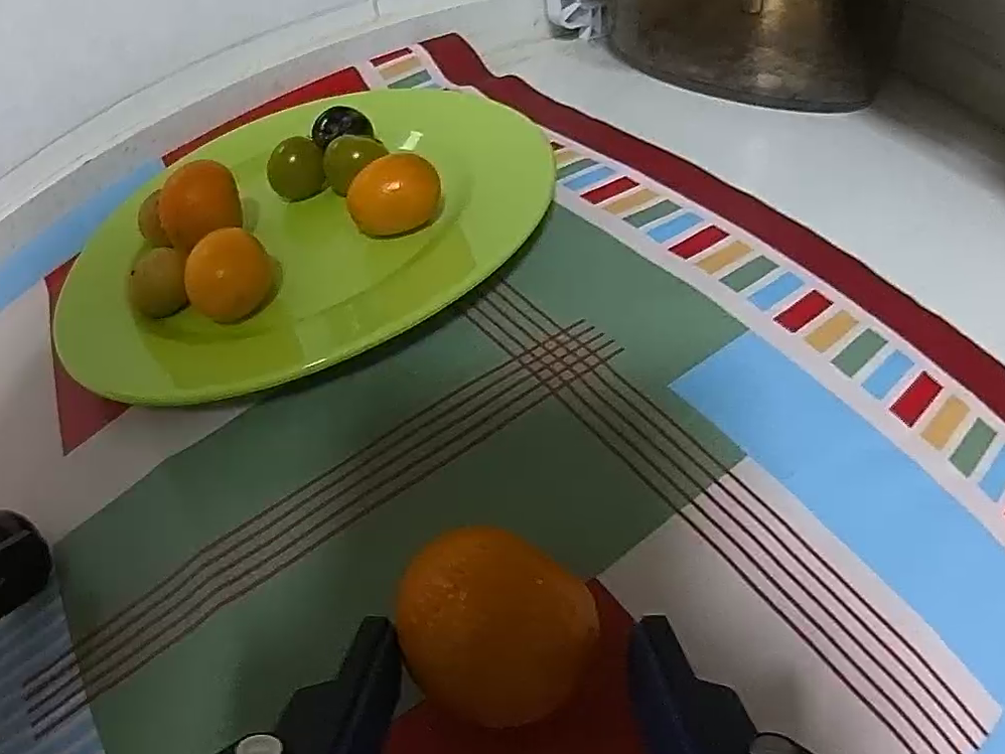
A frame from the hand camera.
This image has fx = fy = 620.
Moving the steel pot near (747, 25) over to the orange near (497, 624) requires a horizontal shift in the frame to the left.
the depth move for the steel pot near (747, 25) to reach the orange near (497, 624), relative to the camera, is closer
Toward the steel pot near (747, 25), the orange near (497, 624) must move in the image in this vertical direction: up.
